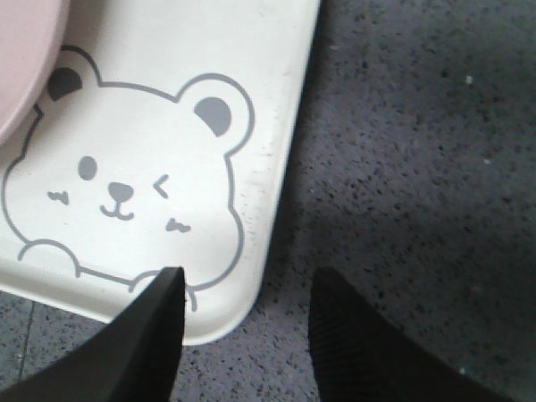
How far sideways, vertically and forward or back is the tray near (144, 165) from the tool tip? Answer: Left: 4.4 cm, up: 1.2 cm, forward: 8.0 cm.
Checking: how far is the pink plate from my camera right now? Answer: 19.4 cm.
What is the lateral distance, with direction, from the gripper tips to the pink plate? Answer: Left: 10.2 cm.
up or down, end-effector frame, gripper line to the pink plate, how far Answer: Up: 6.8 cm.
